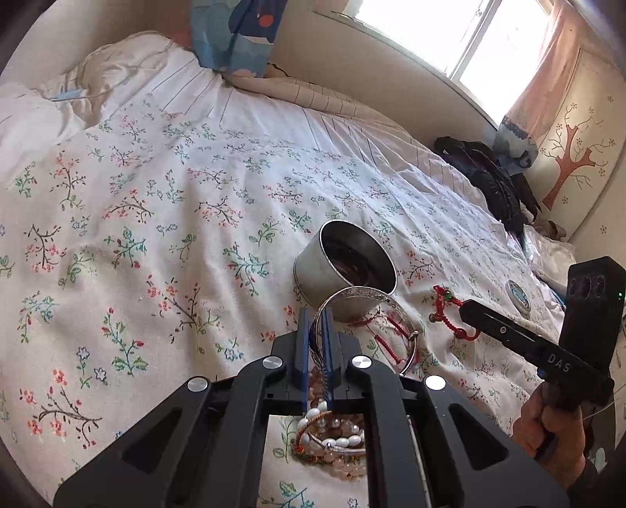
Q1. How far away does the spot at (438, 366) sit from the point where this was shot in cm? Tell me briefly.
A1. 22.0cm from the camera.

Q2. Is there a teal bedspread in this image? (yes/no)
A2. No.

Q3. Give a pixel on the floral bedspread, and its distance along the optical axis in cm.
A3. (156, 219), 21.4cm

